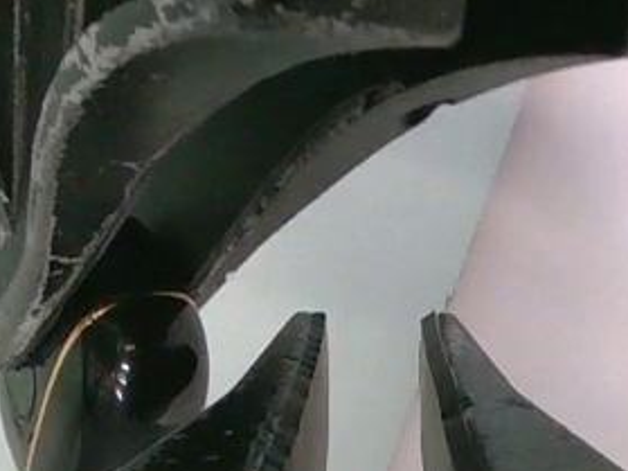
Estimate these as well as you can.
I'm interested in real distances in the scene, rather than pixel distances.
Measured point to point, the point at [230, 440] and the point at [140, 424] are 6.0 centimetres apart.
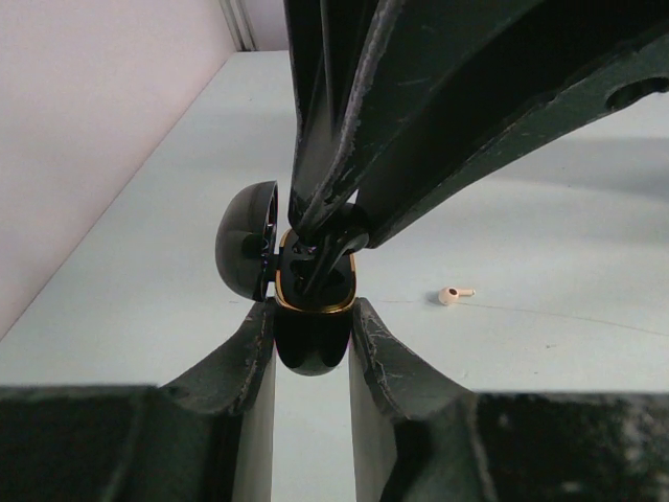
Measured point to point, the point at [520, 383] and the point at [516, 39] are 31.3 centimetres apart.
